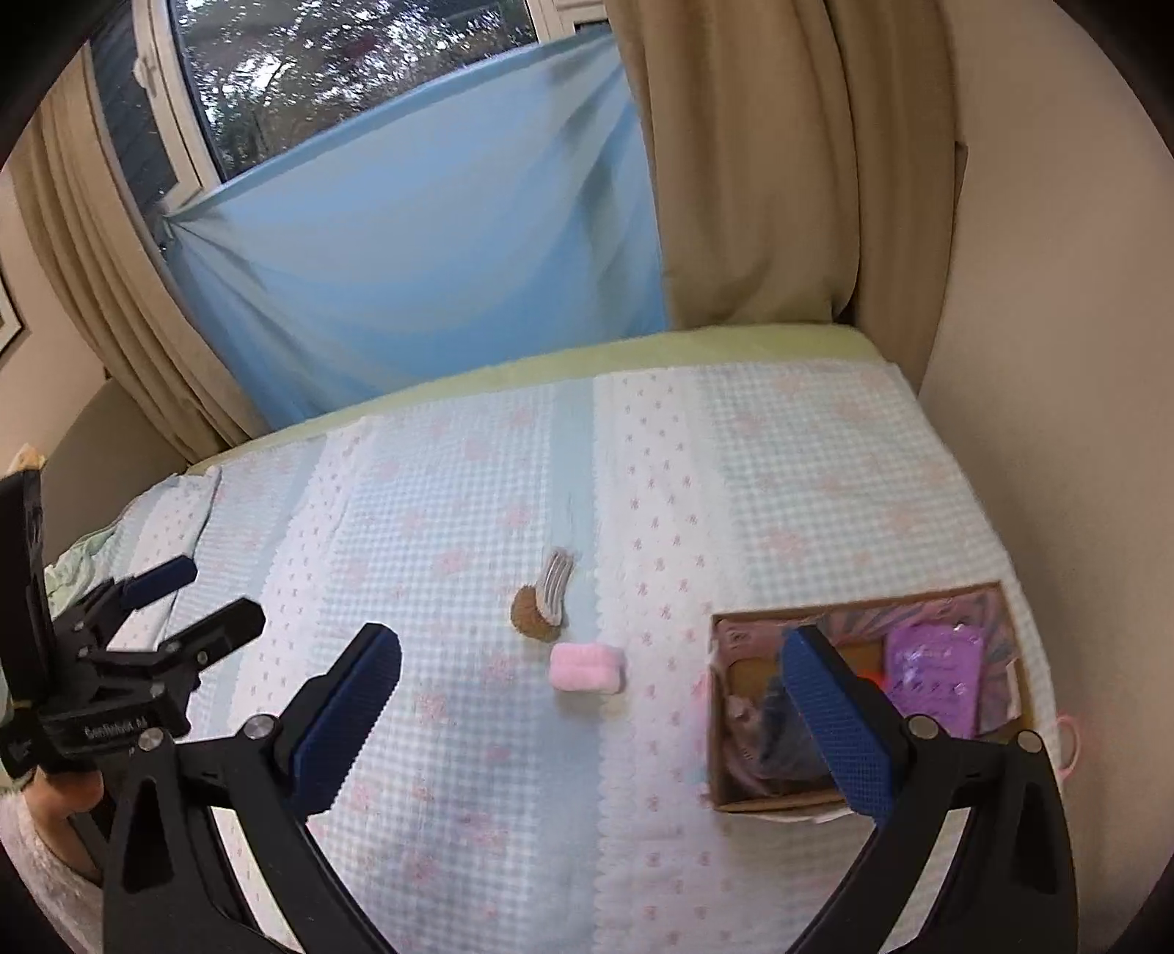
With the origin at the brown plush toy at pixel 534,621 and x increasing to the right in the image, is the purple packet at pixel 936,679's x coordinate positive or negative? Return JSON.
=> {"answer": "positive"}
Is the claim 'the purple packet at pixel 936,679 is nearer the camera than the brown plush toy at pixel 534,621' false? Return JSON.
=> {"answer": "no"}
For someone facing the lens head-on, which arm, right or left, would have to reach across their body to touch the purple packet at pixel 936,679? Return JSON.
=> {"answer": "right"}
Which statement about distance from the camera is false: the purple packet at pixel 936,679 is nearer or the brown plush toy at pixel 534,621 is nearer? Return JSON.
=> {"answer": "the brown plush toy is nearer"}
